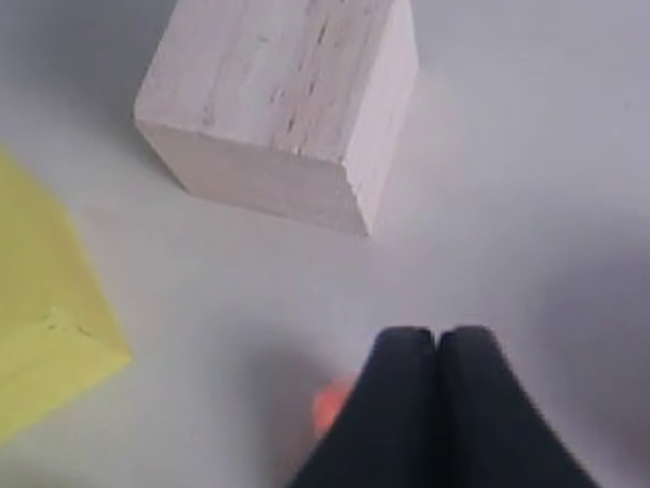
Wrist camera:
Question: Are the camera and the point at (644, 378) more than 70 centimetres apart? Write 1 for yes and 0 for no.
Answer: 0

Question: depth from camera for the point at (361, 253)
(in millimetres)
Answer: Roughly 313 millimetres.

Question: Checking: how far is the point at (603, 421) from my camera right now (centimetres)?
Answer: Roughly 29 centimetres.

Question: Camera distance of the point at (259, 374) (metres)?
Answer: Roughly 0.31 metres.

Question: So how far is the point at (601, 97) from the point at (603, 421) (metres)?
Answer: Roughly 0.10 metres.

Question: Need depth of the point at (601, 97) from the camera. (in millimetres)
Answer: Roughly 317 millimetres.

